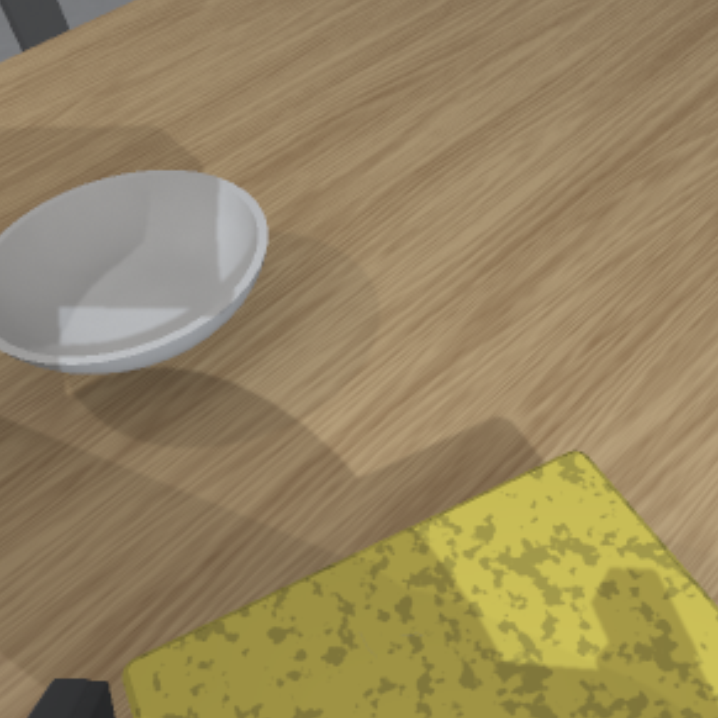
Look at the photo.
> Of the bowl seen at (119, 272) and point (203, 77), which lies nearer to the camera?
Pretty sure it's the bowl seen at (119, 272).
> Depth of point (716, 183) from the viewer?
Around 10.3 inches.
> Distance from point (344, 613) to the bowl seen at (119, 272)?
Roughly 6.4 inches.
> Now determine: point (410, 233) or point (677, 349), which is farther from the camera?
Point (410, 233).
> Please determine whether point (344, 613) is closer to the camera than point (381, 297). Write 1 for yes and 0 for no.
1
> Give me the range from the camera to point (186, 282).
Somewhere near 9.9 inches.
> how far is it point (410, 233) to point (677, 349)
My estimate is 3.8 inches.
